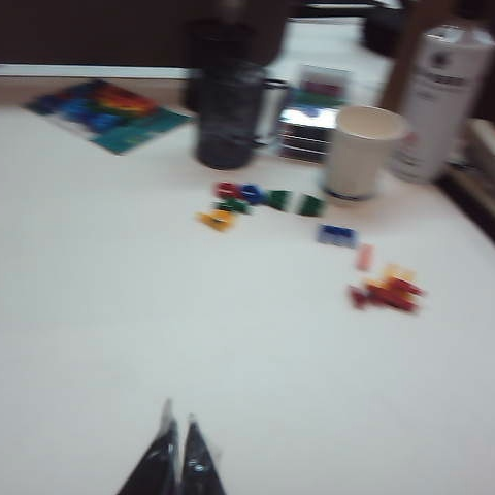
[request] To move the white paper cup onto the spot of the dark mug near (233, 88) by the shortest path, which way does it go in the image, right or left?
[reply] left
[request] Suppose a light puff of air blows the dark mug slightly toward the camera's left. Do the dark mug and the white paper cup end up closer together or further apart?
[reply] further apart
